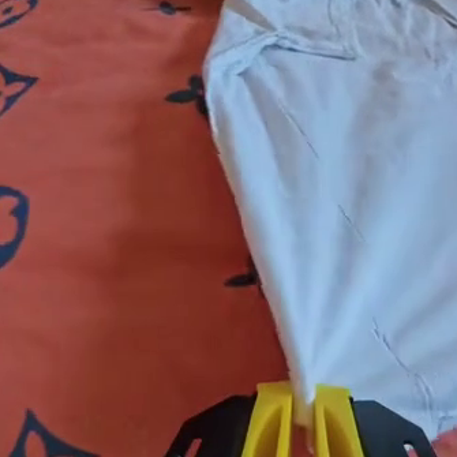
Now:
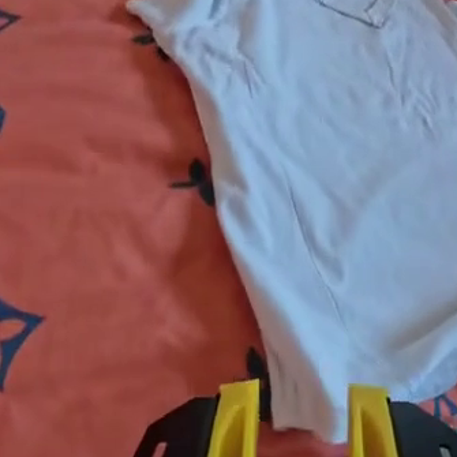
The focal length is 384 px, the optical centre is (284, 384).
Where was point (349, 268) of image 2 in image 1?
[442, 367]
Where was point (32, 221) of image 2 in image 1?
[71, 341]
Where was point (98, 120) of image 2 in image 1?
[135, 207]
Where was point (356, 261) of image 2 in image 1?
[449, 357]
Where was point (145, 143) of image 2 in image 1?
[193, 233]
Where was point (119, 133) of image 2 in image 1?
[161, 221]
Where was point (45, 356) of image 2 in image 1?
out of view
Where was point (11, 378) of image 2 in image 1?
out of view
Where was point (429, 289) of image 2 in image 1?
out of view
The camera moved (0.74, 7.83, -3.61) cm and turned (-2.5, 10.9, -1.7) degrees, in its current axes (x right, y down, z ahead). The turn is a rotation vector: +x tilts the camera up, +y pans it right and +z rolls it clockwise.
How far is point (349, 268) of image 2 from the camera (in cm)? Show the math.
Same point in image 1: (442, 367)
Lens distortion: too large to triangulate
Depth ≈ 32.1 cm
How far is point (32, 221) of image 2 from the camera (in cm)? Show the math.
Same point in image 1: (71, 341)
Lens distortion: too large to triangulate
Depth ≈ 23.5 cm
